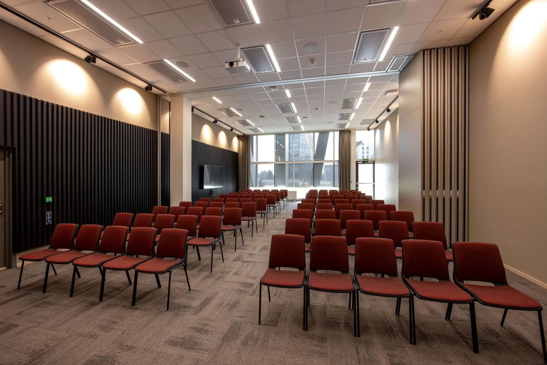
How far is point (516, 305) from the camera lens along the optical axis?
1.99 meters

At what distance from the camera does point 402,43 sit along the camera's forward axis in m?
5.12

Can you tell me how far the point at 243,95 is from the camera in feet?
27.3

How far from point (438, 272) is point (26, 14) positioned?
24.7ft

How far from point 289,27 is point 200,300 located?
497 centimetres

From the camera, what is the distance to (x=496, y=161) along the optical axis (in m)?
4.24

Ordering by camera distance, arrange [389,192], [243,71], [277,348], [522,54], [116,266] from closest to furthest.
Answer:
[277,348], [116,266], [522,54], [243,71], [389,192]

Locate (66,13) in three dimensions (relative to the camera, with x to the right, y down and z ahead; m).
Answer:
(-3.66, -2.99, 4.12)

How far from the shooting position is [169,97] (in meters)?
8.41

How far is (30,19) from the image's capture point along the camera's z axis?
4.25 meters

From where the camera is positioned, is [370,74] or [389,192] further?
[389,192]

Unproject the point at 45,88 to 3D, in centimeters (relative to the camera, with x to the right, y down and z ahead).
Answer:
(-476, -197, 486)

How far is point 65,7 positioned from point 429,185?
7850 mm

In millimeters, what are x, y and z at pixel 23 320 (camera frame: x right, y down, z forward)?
(-2742, 1514, 2549)

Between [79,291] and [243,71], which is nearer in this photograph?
[79,291]

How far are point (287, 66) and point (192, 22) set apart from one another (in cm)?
261

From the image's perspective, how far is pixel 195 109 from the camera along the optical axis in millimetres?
10031

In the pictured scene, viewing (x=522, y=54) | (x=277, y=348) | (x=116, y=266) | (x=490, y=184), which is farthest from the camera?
(x=490, y=184)

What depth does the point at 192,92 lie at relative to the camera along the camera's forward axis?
316 inches

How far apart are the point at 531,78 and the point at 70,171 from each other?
8.79 metres

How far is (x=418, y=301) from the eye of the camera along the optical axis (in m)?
2.98

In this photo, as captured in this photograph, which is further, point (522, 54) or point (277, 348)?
point (522, 54)

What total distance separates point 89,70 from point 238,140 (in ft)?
32.2
